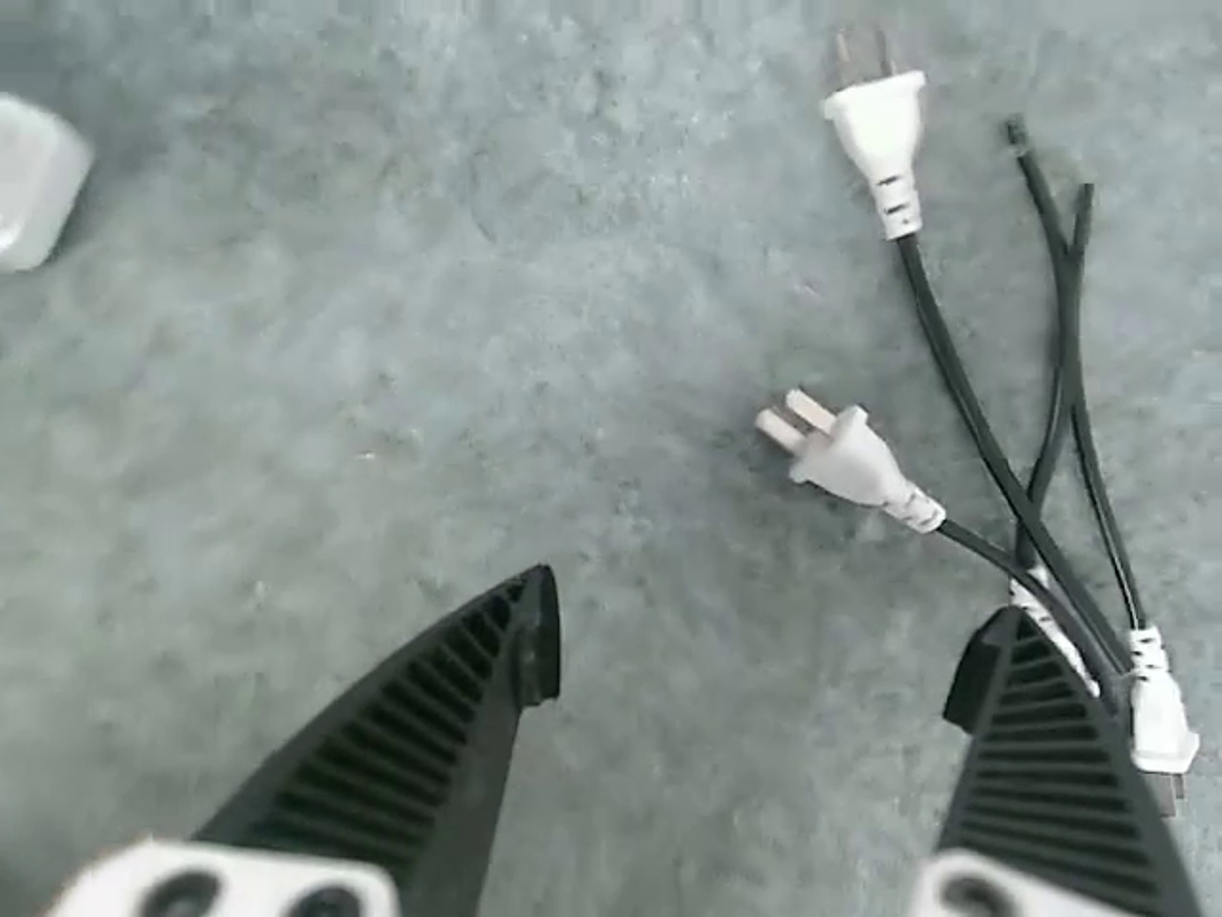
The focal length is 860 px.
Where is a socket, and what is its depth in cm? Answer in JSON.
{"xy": [35, 182], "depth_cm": 18.3}
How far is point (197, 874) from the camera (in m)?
0.07
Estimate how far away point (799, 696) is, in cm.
23.8
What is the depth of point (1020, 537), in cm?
24.9
